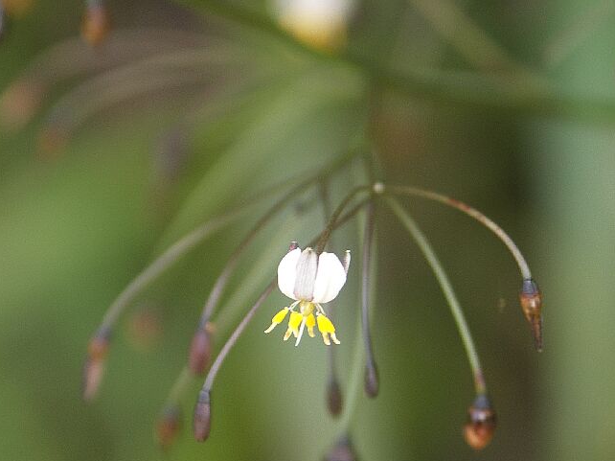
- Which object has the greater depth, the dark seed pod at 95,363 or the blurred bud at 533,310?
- The dark seed pod.
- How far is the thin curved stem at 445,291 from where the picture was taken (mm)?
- 142mm.
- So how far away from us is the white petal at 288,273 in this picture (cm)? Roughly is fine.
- 14cm.
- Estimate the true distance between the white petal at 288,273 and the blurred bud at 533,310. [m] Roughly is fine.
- 0.02m.
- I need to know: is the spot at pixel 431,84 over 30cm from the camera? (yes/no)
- No.
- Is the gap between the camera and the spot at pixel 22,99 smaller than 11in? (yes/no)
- Yes.
